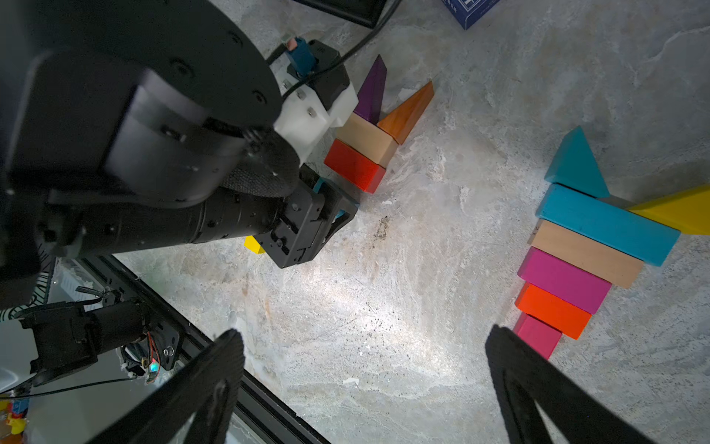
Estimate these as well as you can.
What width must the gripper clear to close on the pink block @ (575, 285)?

Roughly 2.8 centimeters.

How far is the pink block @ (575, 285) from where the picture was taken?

Roughly 21.2 centimeters.

